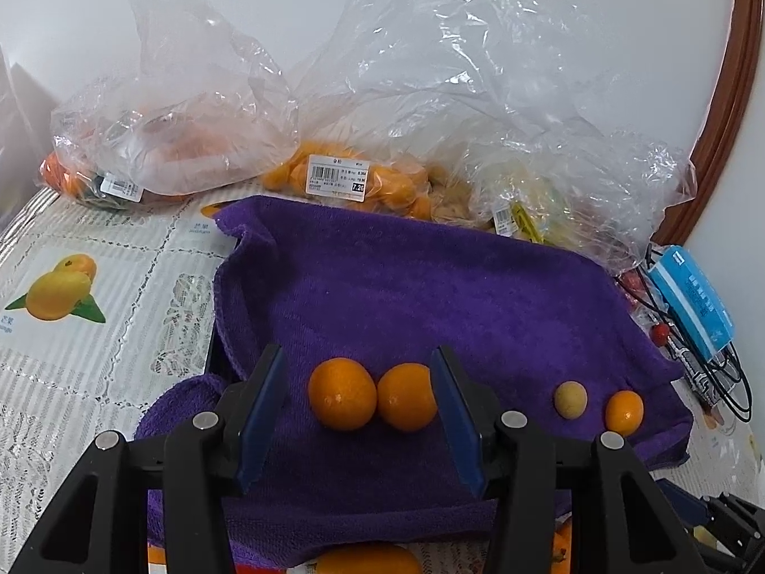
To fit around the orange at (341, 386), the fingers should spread 3.1 cm.
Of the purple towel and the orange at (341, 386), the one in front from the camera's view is the orange.
